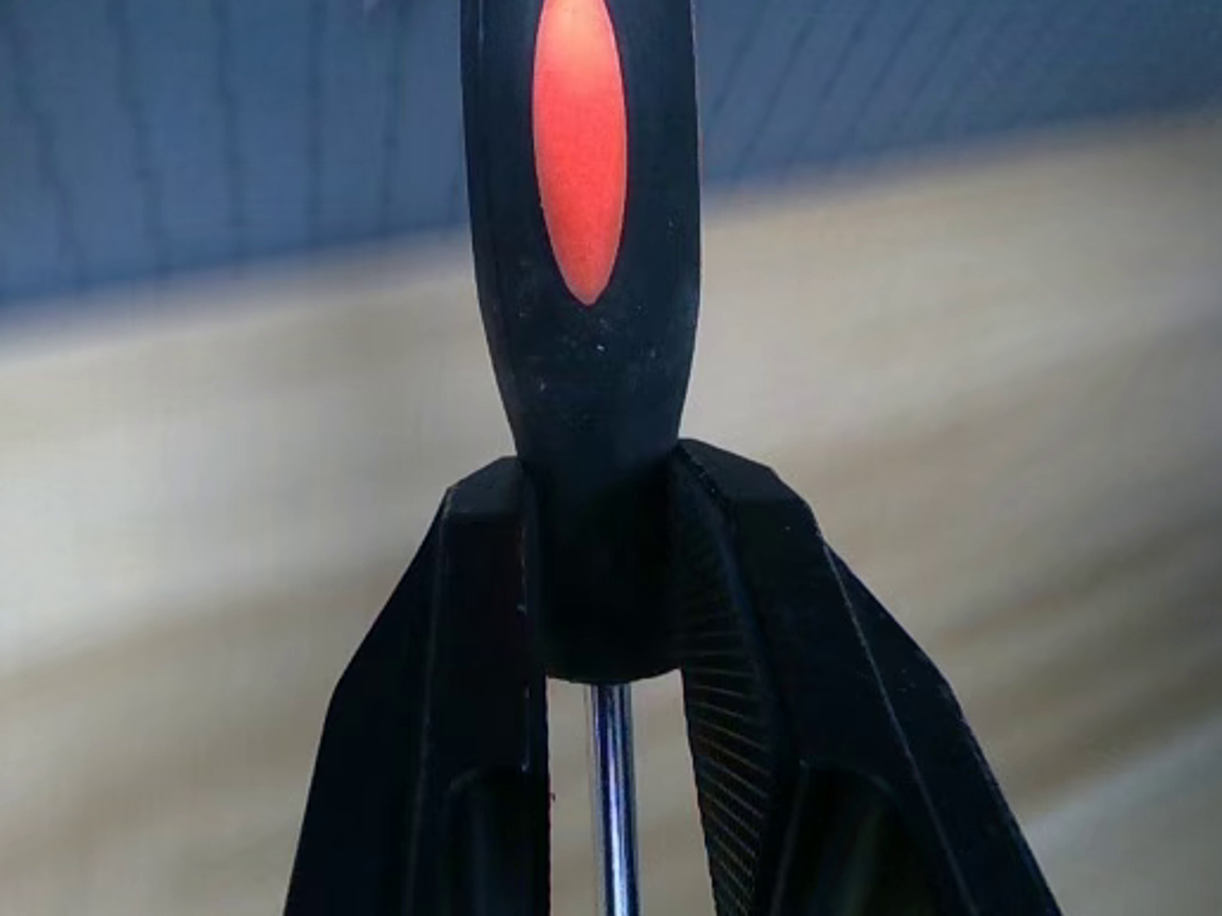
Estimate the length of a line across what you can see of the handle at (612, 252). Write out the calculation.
Physical size ≈ 2.2 cm
Endpoints: (475, 258), (697, 249)
Apparent size = √((697 - 475)² + (258 - 249)²) = 222 px
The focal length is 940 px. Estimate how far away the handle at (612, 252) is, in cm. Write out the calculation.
Depth = focal length × physical size / apparent size = 940 × 2.2 / 222 = 9.3 cm
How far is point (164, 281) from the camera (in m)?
0.314
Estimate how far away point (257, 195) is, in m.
0.299
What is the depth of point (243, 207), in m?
0.300
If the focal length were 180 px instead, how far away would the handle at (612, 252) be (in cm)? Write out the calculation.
Depth = focal length × physical size / apparent size = 180 × 2.2 / 222 = 1.8 cm
